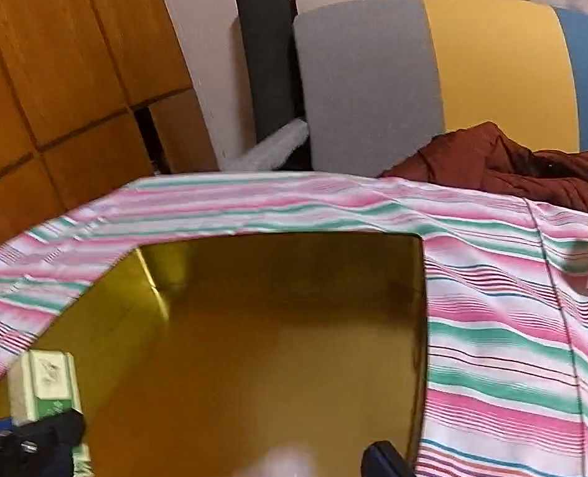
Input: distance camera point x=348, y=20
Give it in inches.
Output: 36.1 in
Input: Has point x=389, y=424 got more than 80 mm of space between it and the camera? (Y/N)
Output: Y
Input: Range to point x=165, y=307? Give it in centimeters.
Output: 33.2 cm
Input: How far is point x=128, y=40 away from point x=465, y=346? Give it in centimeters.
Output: 122.3 cm
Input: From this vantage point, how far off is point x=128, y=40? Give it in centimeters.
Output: 102.2 cm
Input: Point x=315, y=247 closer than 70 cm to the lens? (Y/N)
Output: Y
